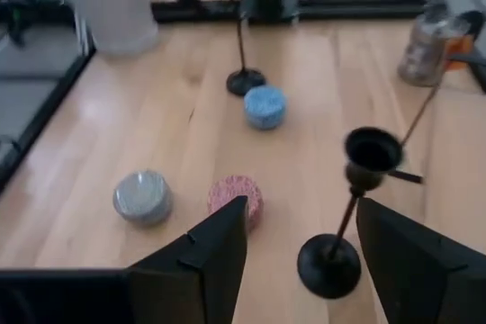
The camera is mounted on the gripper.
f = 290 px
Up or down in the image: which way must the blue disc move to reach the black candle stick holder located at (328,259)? down
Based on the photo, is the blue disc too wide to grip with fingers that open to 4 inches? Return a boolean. False
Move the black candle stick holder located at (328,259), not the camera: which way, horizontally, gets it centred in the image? left
